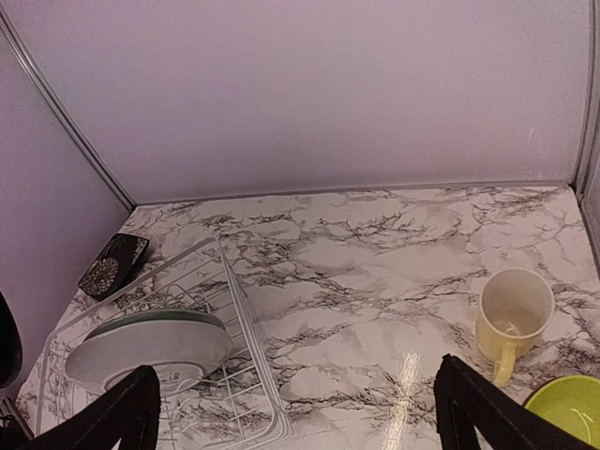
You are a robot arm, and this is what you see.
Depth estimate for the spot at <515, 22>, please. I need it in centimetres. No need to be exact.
approximately 31 centimetres

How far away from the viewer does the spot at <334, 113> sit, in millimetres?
approximately 531 millimetres

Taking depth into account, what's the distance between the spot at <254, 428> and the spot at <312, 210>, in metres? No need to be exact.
approximately 0.40 metres

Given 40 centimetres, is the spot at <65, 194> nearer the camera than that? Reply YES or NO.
NO

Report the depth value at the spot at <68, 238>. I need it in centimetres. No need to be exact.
approximately 80 centimetres

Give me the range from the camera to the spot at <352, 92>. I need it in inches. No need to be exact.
approximately 19 inches

